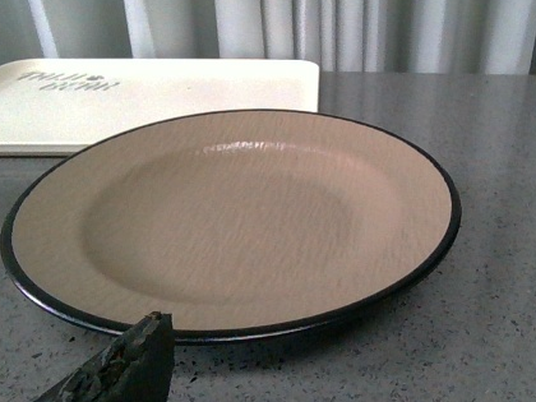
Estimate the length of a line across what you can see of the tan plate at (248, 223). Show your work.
Actual size ≈ 21.0 cm
Opposite edges: (2, 239), (459, 212)
Apparent size = √((459 − 2)² + (239 − 212)²) = 458 px
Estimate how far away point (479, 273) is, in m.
0.286
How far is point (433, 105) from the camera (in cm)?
55.2
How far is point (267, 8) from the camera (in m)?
0.619
